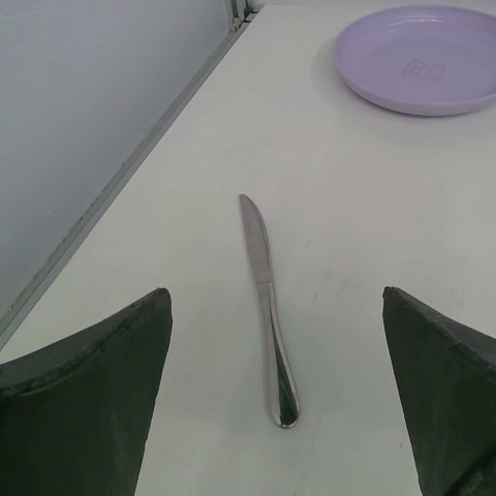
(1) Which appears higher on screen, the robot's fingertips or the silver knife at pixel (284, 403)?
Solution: The robot's fingertips
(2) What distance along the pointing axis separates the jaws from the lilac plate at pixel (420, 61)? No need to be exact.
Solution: 0.35 meters
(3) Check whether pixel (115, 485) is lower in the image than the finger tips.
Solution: Yes
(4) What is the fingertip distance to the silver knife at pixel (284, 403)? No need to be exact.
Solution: 0.11 meters
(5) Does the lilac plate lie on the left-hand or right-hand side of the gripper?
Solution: Right
